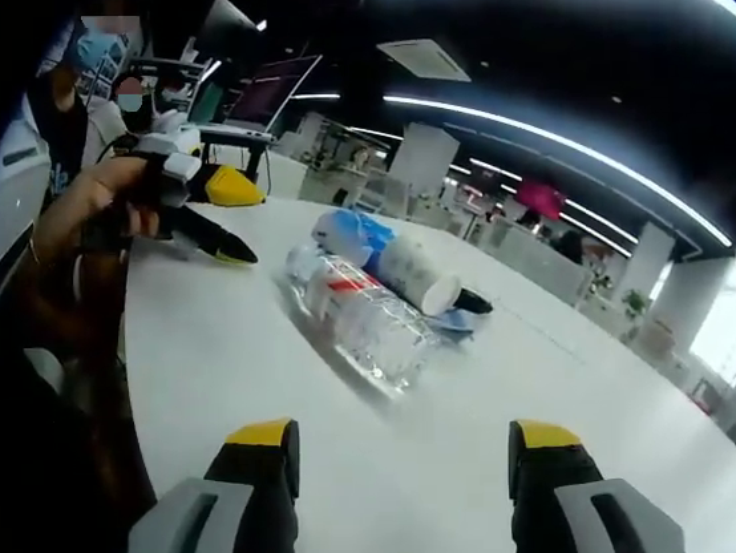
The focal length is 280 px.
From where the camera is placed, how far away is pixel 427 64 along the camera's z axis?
2959mm

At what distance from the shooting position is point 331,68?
3889mm

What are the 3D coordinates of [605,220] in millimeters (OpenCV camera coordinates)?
(3999, -1097, 3498)

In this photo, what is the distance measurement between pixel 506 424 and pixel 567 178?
496.2cm

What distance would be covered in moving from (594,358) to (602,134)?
373.5 centimetres

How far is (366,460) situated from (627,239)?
555.9 centimetres

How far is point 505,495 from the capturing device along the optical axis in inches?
5.07

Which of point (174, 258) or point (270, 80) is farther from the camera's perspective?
point (270, 80)

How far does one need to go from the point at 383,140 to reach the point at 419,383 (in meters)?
5.003

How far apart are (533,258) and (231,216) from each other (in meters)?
1.314

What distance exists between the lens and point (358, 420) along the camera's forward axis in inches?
6.57

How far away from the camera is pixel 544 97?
255.7cm

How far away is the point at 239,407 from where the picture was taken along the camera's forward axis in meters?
0.144

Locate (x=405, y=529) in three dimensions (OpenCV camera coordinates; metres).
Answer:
(0.015, 0.130, 0.100)

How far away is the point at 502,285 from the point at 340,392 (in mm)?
652

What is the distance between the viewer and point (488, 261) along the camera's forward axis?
979 mm

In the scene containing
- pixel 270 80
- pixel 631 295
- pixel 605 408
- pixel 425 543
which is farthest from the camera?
pixel 631 295

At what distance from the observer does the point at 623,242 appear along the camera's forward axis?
3.388m

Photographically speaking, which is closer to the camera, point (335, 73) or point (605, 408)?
point (605, 408)

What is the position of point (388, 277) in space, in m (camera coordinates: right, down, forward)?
(0.023, 0.001, 0.319)

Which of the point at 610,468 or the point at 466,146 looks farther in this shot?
the point at 466,146

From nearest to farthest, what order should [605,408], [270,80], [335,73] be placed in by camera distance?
[605,408] → [270,80] → [335,73]

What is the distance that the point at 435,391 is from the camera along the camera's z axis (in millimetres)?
219
